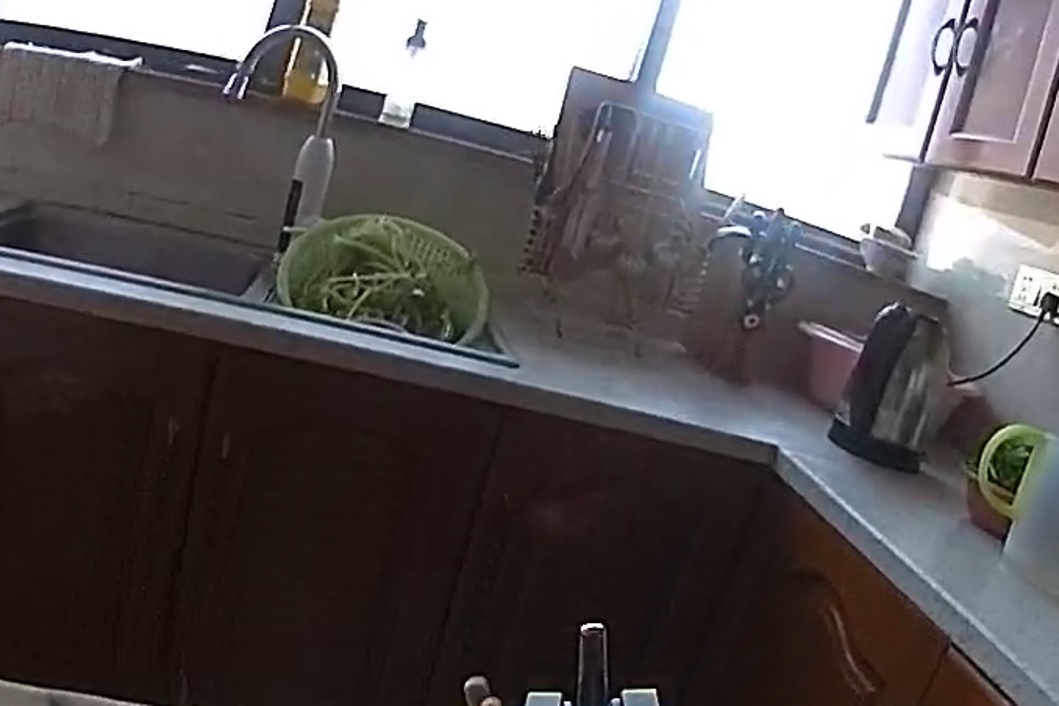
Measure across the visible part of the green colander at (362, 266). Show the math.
True size ≈ 30.4 cm
Edge pixels: (286, 250), (488, 294)
Size in pixels = √((488 − 286)² + (294 − 250)²) = 207 px
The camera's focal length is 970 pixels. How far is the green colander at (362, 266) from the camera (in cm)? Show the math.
Distance from the camera = focal length × true size / size in pixels = 970 × 30.4 / 207 = 142.5 cm
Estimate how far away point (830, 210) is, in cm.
193.1
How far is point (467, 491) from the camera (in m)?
1.187
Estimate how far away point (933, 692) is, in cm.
85.5
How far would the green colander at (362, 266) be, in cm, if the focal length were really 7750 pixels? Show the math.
Distance from the camera = focal length × true size / size in pixels = 7750 × 30.4 / 207 = 1138.2 cm
